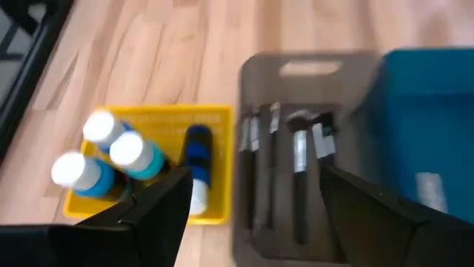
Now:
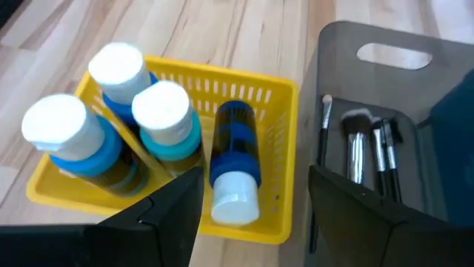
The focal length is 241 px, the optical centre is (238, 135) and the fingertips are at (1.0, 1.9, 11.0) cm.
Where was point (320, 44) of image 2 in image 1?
[242, 75]
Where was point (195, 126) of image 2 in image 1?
[155, 154]
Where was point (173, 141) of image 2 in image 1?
[141, 168]
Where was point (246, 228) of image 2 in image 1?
[199, 216]
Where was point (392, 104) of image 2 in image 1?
[328, 99]
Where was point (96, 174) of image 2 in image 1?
[103, 195]
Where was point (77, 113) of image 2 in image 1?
[79, 164]
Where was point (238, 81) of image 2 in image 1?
[194, 112]
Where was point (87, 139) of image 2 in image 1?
[90, 176]
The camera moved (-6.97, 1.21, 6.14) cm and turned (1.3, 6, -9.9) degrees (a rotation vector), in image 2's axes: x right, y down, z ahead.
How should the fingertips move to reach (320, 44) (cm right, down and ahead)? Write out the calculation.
In image 1: (242, 75)
Lens distortion: small
Without the rotation = (242, 75) rotated by (-1.3, -6, 9.9) degrees = (227, 80)
Disparity in x = 227 - 320 = -93 px
Pixels from centre = 227 - 238 = -11 px
Depth = (focal length * move right - pixels from centre * move ahead) / disparity = (241 * (-6.97) - (-11) * 6.14) / (-93) = (-1679.77 - (-67.54)) / (-93) = -1612.23 / (-93) = 17.3 cm
Right of the camera = (x - centre x) * depth / focal length = (320 - 238) * 17.3 / 241 = 5.9 cm
Down from the camera = (y - centre y) * depth / focal length = (44 - 135) * 17.3 / 241 = -6.5 cm
Offset = (right, down, depth) - fingertips = (5.9, -6.5, 17.3) - (1.0, 1.9, 11.0) = (4.9, -8.4, 6.3) cm
Between the fingers? no
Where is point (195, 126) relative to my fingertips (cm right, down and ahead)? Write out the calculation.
In image 1: (155, 154)
Lens distortion: small
Without the rotation = (155, 154) rotated by (-1.3, -6, 9.9) degrees = (123, 143)
Disparity in x = 123 - 195 = -72 px
Pixels from centre = 123 - 238 = -115 px
Depth = (focal length * move right - pixels from centre * move ahead) / disparity = (241 * (-6.97) - (-115) * 6.14) / (-72) = (-1679.77 - (-706.1)) / (-72) = -973.67 / (-72) = 13.5 cm
Right of the camera = (x - centre x) * depth / focal length = (195 - 238) * 13.5 / 241 = -2.4 cm
Down from the camera = (y - centre y) * depth / focal length = (126 - 135) * 13.5 / 241 = -0.5 cm
Offset = (right, down, depth) - fingertips = (-2.4, -0.5, 13.5) - (1.0, 1.9, 11.0) = (-3.4, -2.4, 2.5) cm
Between the fingers? no
